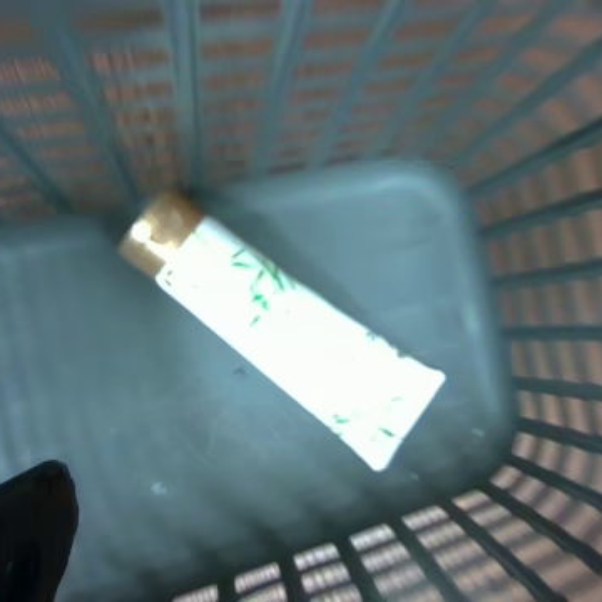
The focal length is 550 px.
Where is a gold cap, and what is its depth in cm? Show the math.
Pixel: (168, 223)
Edge pixels: (132, 263), (185, 201)
Size in pixels = √((185 − 132)² + (263 − 201)²) = 82 px
Real size ≈ 4.5 cm
Distance = focal length × real size ÷ size in pixels = 550 × 4.5 ÷ 82 = 30.2 cm
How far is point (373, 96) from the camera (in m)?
0.263
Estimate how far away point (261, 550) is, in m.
0.341
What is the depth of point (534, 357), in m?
0.372
